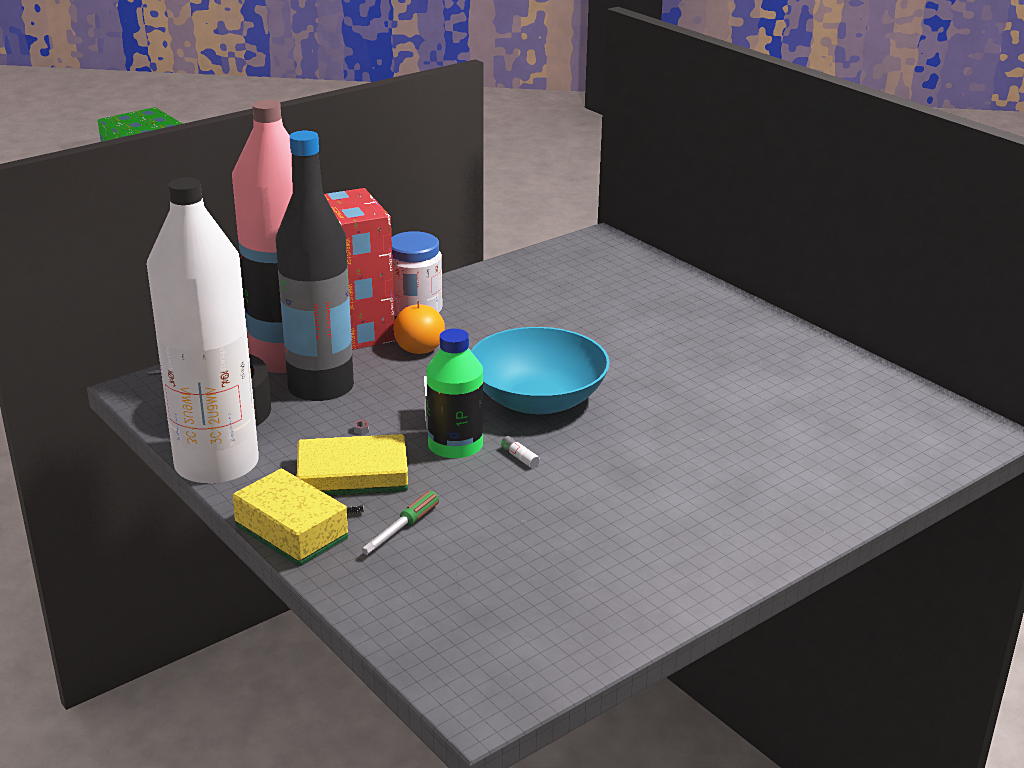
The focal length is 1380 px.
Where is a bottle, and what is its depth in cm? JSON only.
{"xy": [313, 283], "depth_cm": 148.8}
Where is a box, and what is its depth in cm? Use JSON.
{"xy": [367, 266], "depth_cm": 162.1}
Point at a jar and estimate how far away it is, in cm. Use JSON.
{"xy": [416, 270], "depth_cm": 169.2}
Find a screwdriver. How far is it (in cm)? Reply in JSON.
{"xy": [405, 519], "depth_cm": 134.6}
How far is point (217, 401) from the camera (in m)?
1.37
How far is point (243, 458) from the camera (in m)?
1.42
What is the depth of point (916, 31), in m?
4.58
